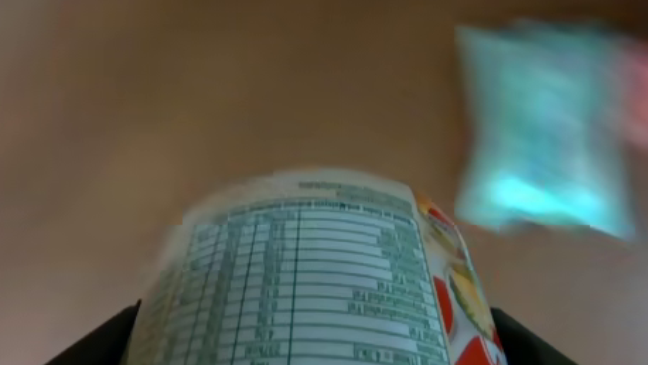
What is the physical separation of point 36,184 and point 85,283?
90 millimetres

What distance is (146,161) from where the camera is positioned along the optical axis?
339mm

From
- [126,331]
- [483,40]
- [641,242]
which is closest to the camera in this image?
[126,331]

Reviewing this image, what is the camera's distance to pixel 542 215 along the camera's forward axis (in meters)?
0.29

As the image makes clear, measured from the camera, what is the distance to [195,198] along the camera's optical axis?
0.33 m

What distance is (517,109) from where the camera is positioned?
0.978 ft

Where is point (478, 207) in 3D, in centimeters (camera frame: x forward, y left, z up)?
(30.0, -10.0, -1.6)

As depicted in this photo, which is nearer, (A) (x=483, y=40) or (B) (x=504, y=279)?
(B) (x=504, y=279)

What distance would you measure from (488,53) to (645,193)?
0.13 metres

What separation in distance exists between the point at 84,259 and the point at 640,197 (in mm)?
377

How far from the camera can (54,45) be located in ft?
1.21

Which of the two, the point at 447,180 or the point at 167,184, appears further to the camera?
the point at 167,184

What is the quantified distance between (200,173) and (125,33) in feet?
0.45

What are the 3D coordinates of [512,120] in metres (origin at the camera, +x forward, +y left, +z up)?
(0.297, -0.122, 0.040)

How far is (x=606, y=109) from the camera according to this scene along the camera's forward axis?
0.29 metres

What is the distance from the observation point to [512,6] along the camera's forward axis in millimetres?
319

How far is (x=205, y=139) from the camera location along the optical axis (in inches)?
13.21

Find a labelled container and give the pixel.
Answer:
[306,279]
